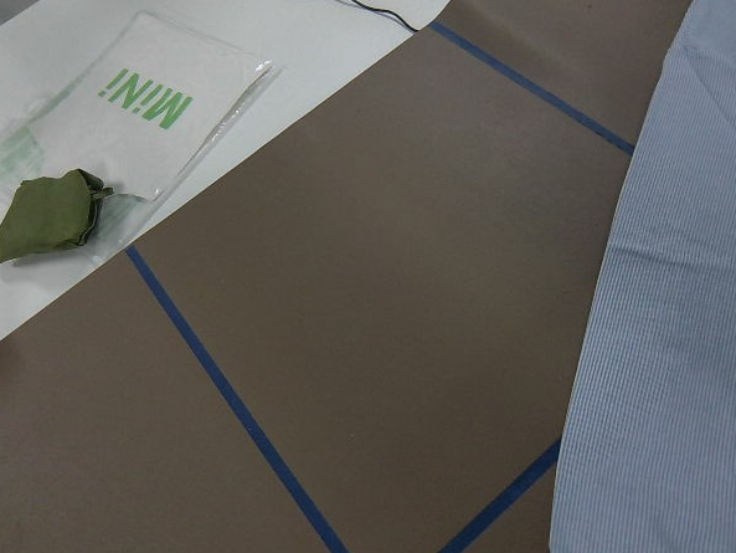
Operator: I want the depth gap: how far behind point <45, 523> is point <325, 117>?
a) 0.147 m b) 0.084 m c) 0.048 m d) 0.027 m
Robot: a) 0.147 m
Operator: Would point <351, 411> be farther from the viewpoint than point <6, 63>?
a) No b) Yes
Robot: a) No
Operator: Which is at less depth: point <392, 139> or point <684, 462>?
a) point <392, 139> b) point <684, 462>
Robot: b) point <684, 462>
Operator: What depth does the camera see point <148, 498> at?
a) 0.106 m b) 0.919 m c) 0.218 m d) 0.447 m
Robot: d) 0.447 m
